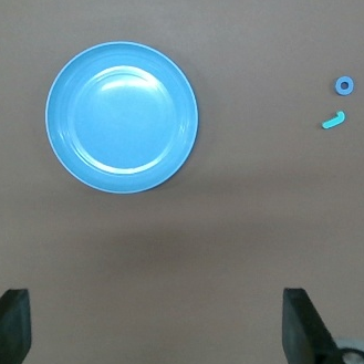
Q: From this photo, how wide is the blue plate at (122, 117)? No need to be exact.
A: I'd say 0.20 meters.
Q: Say the depth of the blue plate at (122, 117). No need to be exact.
A: The camera is 0.58 meters from the blue plate at (122, 117).
